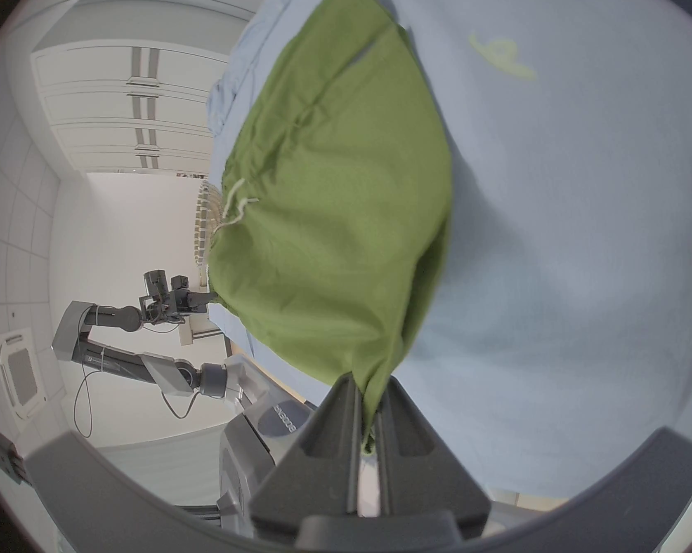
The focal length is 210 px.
farthest of point column 197, row 118 and point column 443, row 189: point column 197, row 118
point column 258, row 281 or point column 452, row 252 in front: point column 452, row 252
depth at point column 331, row 351 (centimeters): 15
point column 247, row 208 camera distance (centimeters): 27
point column 314, row 181 distance from lens (centimeters): 17
estimated 3D distance, point column 258, row 281 to point column 247, row 208 (centimeters): 11
